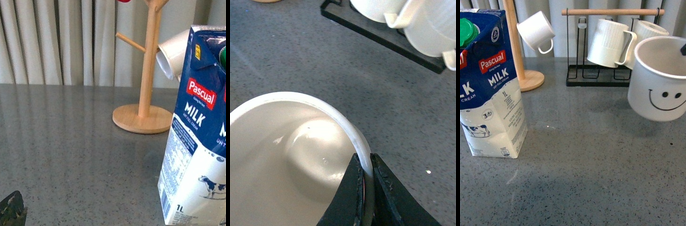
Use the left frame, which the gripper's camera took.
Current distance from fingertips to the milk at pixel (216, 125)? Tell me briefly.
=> Close to 14.3 cm.
